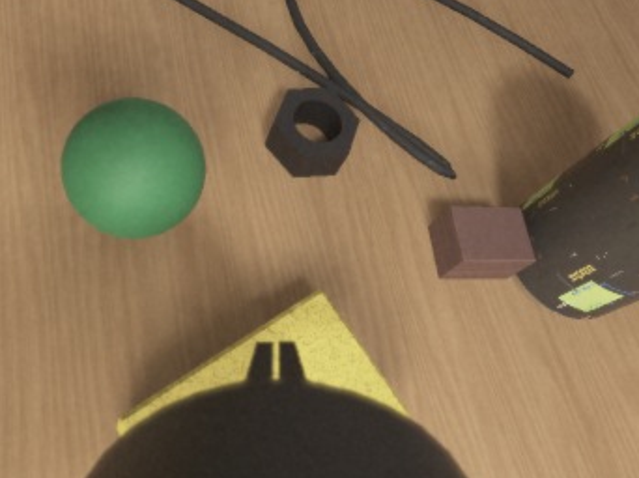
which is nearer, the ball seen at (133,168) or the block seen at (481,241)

the ball

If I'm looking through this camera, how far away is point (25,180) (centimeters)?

25.0 cm

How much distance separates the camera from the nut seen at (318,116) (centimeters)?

30.0 cm

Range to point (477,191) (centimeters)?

32.1 cm

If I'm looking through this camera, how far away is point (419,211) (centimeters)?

30.5 cm

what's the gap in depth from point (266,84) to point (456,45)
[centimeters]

5.4 cm

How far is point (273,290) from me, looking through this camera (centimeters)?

26.5 cm

